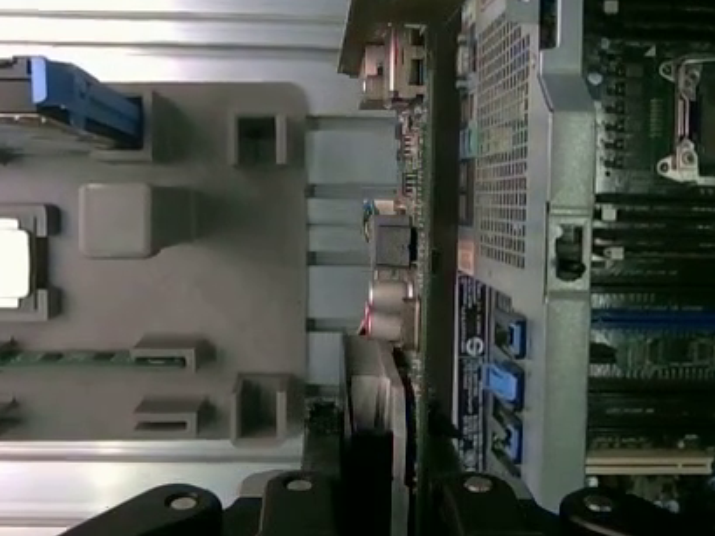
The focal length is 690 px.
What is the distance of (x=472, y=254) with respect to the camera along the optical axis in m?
0.356

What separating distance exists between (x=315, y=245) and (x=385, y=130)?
0.261ft

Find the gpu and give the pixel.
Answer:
(401,233)

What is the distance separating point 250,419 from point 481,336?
5.42 inches

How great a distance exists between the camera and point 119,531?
92 millimetres

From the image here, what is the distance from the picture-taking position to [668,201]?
394 mm

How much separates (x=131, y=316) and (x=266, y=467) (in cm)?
12.0

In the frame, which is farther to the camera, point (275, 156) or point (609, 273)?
point (609, 273)

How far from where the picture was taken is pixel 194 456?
0.414 m

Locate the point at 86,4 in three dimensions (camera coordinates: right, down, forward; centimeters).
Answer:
(-15.8, -15.4, 38.7)

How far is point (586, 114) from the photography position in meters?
0.238

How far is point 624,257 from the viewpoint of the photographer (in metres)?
0.395

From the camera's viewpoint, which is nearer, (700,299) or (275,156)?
(275,156)

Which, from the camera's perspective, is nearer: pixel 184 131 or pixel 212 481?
pixel 184 131

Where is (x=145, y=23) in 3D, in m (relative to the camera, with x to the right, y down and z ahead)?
(-0.123, -0.143, 0.389)

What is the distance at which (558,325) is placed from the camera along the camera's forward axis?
245 millimetres

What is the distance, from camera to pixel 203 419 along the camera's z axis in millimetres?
396

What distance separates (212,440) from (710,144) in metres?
0.337

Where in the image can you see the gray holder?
(121,266)

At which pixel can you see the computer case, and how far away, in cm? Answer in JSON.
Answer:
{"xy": [504, 144], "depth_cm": 30.0}
